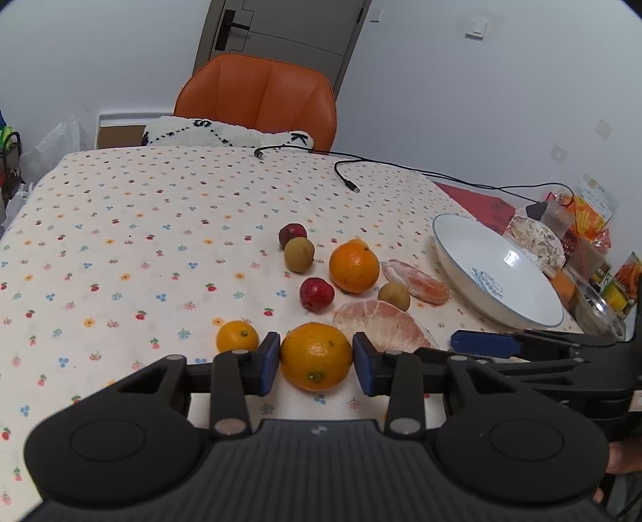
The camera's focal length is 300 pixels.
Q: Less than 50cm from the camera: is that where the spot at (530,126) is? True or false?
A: False
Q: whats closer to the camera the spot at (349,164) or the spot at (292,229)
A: The spot at (292,229)
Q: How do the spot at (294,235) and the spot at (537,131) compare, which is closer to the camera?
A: The spot at (294,235)
